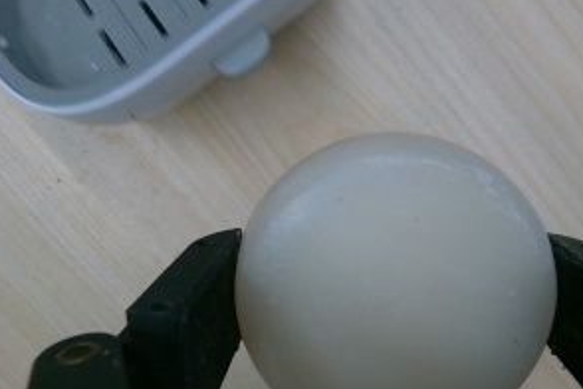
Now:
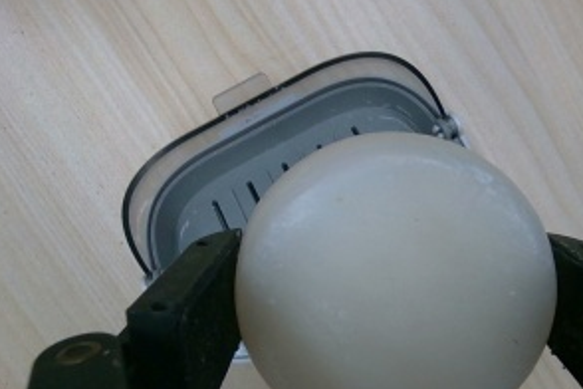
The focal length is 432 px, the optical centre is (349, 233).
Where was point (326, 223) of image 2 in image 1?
moved
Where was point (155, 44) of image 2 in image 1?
out of view
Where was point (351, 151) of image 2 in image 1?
moved
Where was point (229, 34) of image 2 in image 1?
out of view
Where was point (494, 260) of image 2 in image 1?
moved
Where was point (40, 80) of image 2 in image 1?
out of view
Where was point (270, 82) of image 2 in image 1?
out of view
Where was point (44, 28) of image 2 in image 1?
out of view
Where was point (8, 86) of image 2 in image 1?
out of view
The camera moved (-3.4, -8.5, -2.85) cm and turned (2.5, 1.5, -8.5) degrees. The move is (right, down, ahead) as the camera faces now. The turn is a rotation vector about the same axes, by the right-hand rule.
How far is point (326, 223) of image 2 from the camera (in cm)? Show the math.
Same point in image 1: it moved, so can't triangulate
Depth by eye ≈ 8.0 cm
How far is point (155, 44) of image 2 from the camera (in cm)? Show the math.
Same point in image 1: out of view, so can't triangulate
Depth by eye ≈ 19.3 cm
